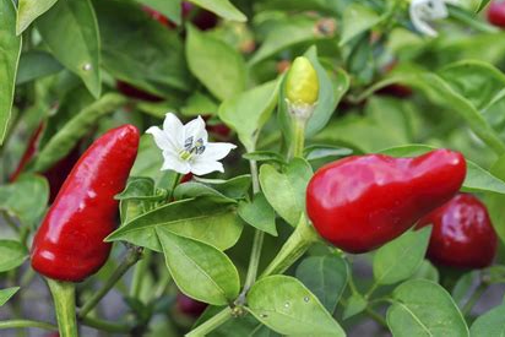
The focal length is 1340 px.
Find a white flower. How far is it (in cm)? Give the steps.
Pixel: (189, 146)
Edge pixels: (150, 128), (223, 168)
Size in the image = √((223 - 150)² + (168 - 128)²) = 83 px
Real size ≈ 2.2 cm
Distance = focal length × real size / size in the image = 1340 × 2.2 / 83 = 35.5 cm
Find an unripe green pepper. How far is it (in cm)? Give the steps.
Pixel: (302, 83)
Edge pixels: (302, 56), (302, 104)
Size in the image = 104 - 56 = 48 px
Real size ≈ 1.3 cm
Distance = focal length × real size / size in the image = 1340 × 1.3 / 48 = 36.3 cm
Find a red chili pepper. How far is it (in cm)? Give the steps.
Pixel: (380, 196)
Edge pixels: (310, 217), (465, 169)
Size in the image = √((465 - 310)² + (217 - 169)²) = 162 px
Real size ≈ 4.0 cm
Distance = focal length × real size / size in the image = 1340 × 4.0 / 162 = 33.1 cm
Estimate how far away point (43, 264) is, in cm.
36.1
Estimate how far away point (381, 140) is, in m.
0.474
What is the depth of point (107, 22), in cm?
44.0
